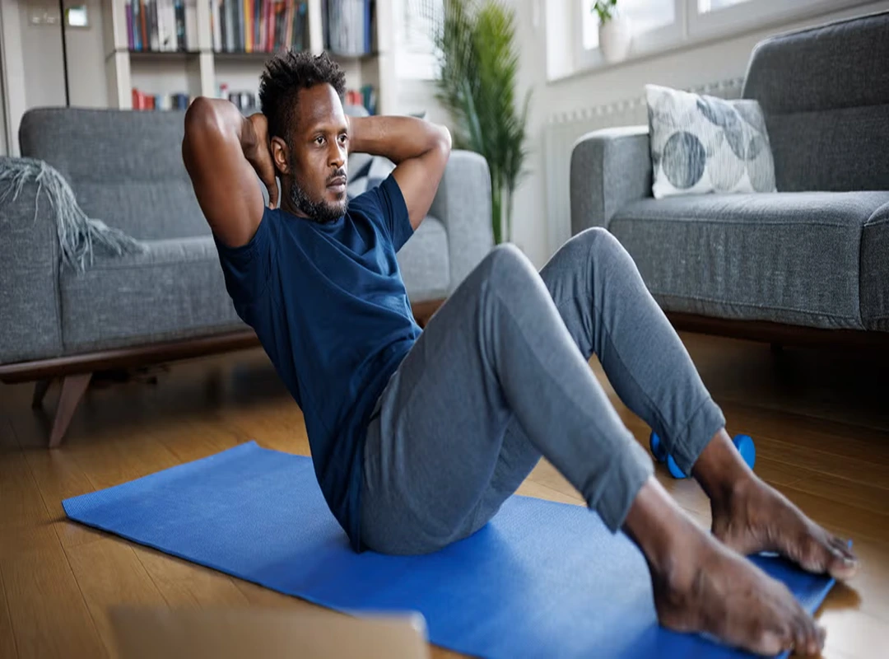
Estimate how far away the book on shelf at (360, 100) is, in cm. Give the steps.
Edges: (345, 99), (377, 99)
Actual size ≈ 16.8 cm
Apparent size = 377 - 345 = 32 px
Focal length ≈ 850 px
Distance from the camera = focal length · actual size / apparent size = 850 · 16.8 / 32 = 446.2 cm
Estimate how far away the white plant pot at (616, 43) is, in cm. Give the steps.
Edges: (616, 16), (616, 63)
Actual size ≈ 20.3 cm
Apparent size = 63 - 16 = 47 px
Distance from the camera = focal length · actual size / apparent size = 850 · 20.3 / 47 = 367.1 cm
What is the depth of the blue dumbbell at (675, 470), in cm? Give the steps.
Edges: (651, 455), (756, 457)
Actual size ≈ 19.8 cm
Apparent size = √((756 - 651)² + (457 - 455)²) = 105 px
Distance from the camera = focal length · actual size / apparent size = 850 · 19.8 / 105 = 160.3 cm
